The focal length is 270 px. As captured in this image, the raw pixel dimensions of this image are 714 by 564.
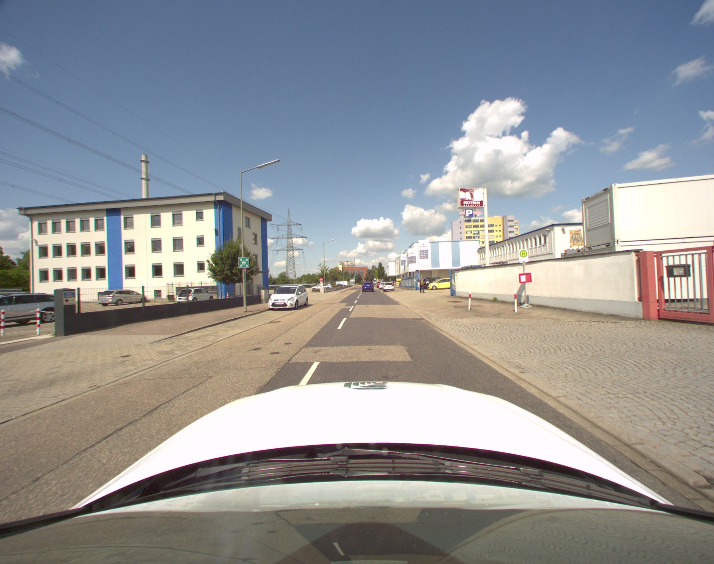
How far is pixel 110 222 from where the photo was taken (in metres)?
33.0

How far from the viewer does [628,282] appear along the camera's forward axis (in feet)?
27.6

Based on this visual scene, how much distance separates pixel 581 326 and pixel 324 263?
130 feet

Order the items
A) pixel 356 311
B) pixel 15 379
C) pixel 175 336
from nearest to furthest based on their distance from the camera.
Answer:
pixel 15 379
pixel 175 336
pixel 356 311

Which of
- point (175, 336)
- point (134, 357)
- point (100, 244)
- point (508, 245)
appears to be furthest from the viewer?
point (508, 245)

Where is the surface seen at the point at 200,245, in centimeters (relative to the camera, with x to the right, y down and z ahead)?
(-2088, -448, 3446)

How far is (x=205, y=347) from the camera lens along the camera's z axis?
7620 mm

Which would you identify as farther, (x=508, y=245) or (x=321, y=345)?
(x=508, y=245)

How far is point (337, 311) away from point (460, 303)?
7.28 m

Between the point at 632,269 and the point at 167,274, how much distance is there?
39575mm

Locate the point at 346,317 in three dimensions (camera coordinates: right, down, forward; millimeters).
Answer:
(-707, 1709, 12327)

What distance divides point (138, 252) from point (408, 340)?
125ft

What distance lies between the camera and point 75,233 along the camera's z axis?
36689 mm

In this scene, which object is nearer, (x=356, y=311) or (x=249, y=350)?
(x=249, y=350)

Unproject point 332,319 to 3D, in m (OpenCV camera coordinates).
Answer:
(-1.31, 1.72, 11.98)

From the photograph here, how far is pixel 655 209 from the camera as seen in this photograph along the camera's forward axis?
12486mm

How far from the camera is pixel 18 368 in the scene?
599 centimetres

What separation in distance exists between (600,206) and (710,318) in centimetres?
914

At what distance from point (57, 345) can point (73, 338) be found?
0.92 metres

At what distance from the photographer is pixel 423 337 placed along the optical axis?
24.9 feet

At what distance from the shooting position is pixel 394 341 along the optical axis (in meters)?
7.24

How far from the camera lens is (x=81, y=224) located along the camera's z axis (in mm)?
33572

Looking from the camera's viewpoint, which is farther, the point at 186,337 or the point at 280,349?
the point at 186,337
